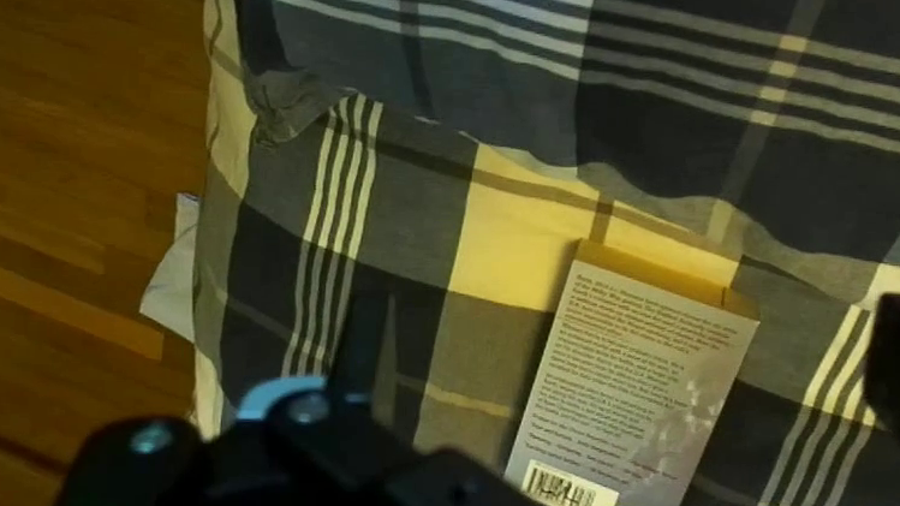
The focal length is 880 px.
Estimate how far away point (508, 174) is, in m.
0.499
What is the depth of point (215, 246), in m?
0.620
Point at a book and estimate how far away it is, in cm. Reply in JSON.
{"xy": [653, 327], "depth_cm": 49.4}
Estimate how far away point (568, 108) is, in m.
0.368
